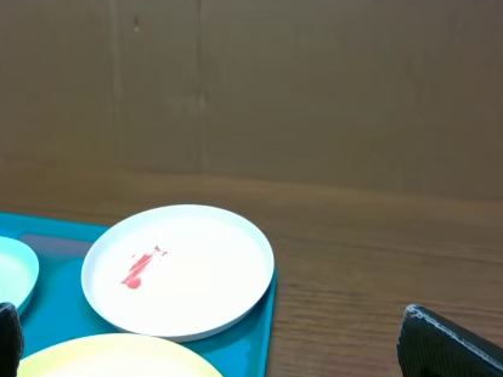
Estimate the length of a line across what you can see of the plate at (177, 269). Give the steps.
True size ≈ 18.2 cm
Edge pixels: (89, 252), (266, 289)
Size in pixels = √((266 - 89)² + (289 - 252)²) = 181 px
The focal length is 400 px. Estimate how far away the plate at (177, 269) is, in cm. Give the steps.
Distance = focal length × true size / size in pixels = 400 × 18.2 / 181 = 40.2 cm
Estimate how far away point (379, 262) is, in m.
0.434
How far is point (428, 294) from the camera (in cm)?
38.5
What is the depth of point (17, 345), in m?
0.095
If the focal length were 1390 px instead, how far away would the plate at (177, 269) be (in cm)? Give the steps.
Distance = focal length × true size / size in pixels = 1390 × 18.2 / 181 = 139.8 cm
